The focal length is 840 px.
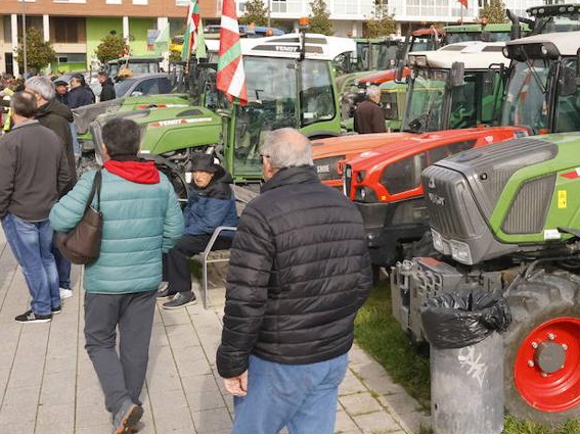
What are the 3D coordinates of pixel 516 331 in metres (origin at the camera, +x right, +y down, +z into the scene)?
(1.28, 0.65, 4.68)

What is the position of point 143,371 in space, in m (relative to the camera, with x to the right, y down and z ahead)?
(-0.89, 0.95, 5.48)

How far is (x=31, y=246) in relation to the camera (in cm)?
767

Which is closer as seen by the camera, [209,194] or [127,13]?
[209,194]

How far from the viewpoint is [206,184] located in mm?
8277

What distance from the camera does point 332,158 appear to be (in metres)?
8.85

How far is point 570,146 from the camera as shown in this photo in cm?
521

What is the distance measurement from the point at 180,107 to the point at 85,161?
3191mm

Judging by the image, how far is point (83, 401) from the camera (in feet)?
19.6

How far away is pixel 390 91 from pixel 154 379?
11363 millimetres

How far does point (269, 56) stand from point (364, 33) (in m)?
52.3

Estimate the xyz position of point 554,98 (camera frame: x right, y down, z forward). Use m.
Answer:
(2.47, -1.10, 7.55)

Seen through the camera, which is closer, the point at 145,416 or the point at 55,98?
the point at 145,416

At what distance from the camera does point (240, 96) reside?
369 inches

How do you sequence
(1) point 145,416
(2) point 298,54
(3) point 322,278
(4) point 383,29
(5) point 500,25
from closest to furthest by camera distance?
1. (3) point 322,278
2. (1) point 145,416
3. (2) point 298,54
4. (5) point 500,25
5. (4) point 383,29

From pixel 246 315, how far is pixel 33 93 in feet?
15.7

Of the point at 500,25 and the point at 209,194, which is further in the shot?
the point at 500,25

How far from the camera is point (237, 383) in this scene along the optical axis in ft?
12.0

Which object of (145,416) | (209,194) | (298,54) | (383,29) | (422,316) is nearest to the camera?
(422,316)

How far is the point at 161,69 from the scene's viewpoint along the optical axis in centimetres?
2627

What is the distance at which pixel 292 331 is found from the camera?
3.57 metres

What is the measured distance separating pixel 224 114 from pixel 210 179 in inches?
132

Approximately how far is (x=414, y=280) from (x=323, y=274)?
1.71 m
